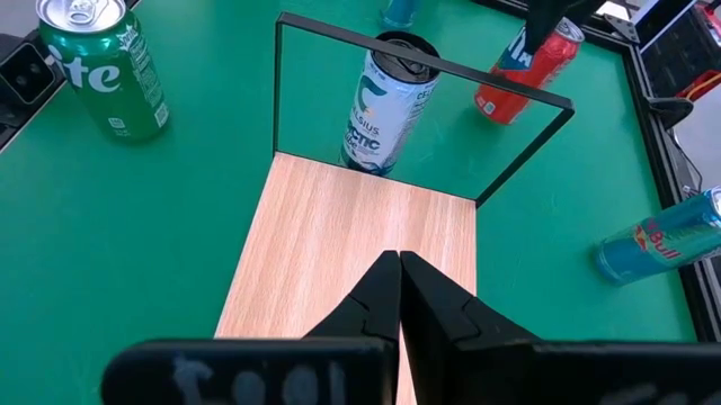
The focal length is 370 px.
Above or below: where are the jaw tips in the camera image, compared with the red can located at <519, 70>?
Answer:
below
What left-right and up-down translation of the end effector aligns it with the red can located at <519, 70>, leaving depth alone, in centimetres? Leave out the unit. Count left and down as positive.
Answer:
[-16.8, -5.3]
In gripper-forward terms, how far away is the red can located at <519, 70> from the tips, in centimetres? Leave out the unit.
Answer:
35.5
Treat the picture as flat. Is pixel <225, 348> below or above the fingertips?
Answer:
below
